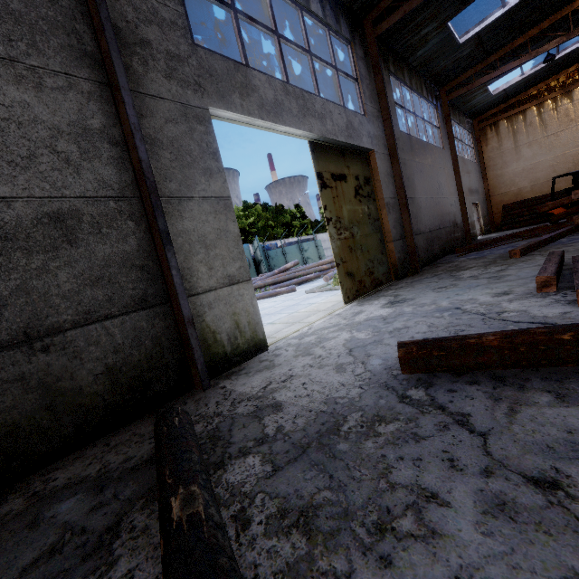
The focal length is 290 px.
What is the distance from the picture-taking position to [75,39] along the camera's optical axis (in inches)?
127

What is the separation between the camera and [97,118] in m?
3.30

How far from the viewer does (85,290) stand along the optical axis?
3051 mm

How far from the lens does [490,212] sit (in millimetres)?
20734

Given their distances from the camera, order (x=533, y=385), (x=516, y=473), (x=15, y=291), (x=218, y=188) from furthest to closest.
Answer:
(x=218, y=188) → (x=15, y=291) → (x=533, y=385) → (x=516, y=473)

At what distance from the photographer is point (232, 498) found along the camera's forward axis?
178cm

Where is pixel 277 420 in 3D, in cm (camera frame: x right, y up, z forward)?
(-11, -115, 256)

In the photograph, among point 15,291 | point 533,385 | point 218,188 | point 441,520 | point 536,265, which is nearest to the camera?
point 441,520

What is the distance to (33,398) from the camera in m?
2.68

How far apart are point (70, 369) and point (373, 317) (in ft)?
14.5

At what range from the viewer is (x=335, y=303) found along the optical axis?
805 cm

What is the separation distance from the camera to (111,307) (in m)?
3.21

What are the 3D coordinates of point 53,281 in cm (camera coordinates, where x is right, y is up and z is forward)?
(-234, 8, 287)

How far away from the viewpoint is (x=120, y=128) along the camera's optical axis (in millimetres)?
3465

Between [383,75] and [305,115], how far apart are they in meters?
4.60

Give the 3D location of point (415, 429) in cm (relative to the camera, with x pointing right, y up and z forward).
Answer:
(88, -97, 201)

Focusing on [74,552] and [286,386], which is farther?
[286,386]

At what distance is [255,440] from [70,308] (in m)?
2.29

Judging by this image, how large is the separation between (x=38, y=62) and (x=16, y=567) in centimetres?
424

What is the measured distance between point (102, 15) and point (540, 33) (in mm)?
17685

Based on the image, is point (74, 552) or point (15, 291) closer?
point (74, 552)

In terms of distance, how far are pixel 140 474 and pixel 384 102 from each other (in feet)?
34.8

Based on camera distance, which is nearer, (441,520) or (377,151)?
(441,520)
